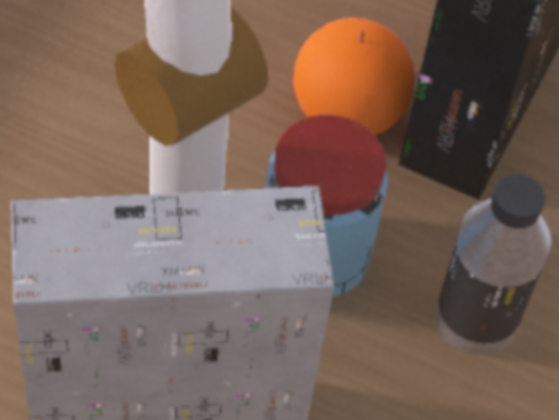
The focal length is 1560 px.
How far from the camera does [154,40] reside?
2.744ft

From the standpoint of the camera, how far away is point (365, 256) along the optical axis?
1002 millimetres

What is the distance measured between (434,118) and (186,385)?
0.938 feet

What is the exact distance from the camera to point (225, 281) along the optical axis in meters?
0.78

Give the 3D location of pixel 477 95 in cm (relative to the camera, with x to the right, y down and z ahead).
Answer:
(12.7, -7.3, 100.0)

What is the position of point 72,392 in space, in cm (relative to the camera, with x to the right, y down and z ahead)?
(-11.2, 9.9, 84.5)

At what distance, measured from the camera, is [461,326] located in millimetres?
989

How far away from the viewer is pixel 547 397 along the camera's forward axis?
99.5 centimetres

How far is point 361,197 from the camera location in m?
0.94

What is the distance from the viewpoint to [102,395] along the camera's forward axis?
0.85m

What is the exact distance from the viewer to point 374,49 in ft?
3.45

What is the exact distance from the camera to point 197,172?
91.3cm

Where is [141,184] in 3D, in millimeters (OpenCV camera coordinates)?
(-93, -17, 1066)
